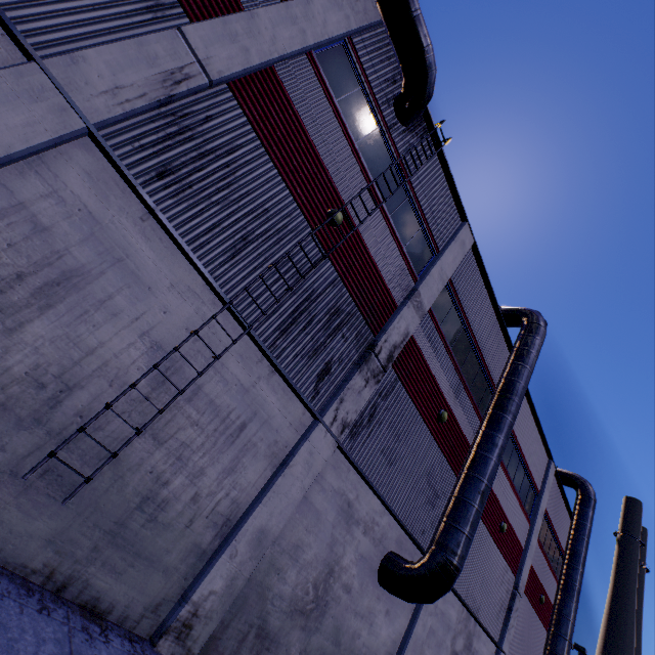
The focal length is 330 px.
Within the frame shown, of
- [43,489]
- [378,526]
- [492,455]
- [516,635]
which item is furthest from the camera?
[516,635]

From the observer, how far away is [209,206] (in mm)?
6492

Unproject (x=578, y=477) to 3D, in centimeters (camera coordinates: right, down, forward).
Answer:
(1590, 949, 2072)

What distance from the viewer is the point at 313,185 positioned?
8.22 m

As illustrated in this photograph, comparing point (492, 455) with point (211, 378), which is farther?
point (492, 455)

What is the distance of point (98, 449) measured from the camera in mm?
5273

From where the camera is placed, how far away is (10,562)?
4.60m

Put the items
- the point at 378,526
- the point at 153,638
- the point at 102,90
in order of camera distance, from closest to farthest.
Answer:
1. the point at 102,90
2. the point at 153,638
3. the point at 378,526

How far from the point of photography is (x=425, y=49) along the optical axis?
9.07 m

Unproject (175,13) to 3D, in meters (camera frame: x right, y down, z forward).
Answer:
(-2.84, -5.86, 6.12)

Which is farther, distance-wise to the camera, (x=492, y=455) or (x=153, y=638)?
(x=492, y=455)

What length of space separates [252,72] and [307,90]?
5.21 ft

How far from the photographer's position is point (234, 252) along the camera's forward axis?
6.83 meters

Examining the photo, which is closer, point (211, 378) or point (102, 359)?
point (102, 359)

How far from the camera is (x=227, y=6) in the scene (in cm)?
679

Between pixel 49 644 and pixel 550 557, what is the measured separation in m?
25.8

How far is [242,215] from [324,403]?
4884mm

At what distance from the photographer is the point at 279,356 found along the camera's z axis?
752cm

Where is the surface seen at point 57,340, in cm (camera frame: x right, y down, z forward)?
(-408, 19, 496)

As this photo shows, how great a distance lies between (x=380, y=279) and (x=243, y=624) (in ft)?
29.1

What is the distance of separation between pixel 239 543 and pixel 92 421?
12.5 ft

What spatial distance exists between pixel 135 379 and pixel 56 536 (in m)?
2.49

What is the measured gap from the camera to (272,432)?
24.2 ft
